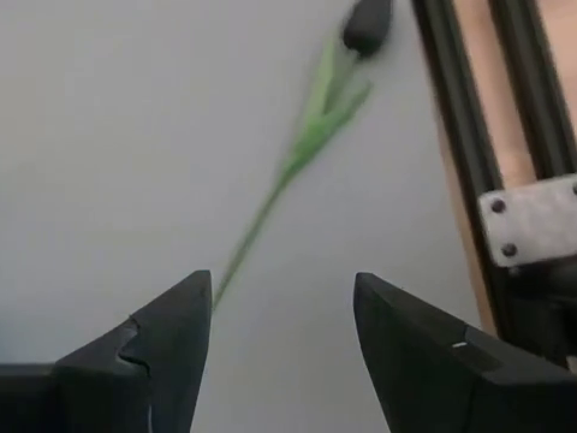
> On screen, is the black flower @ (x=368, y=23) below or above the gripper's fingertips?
The black flower @ (x=368, y=23) appears above the gripper's fingertips in the image.
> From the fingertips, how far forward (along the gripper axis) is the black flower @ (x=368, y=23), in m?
About 0.212 metres, forward only.
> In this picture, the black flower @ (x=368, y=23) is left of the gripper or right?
Easy: right.
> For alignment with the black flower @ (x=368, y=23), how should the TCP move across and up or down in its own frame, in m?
Shift 0.074 metres right and 0.089 metres up.
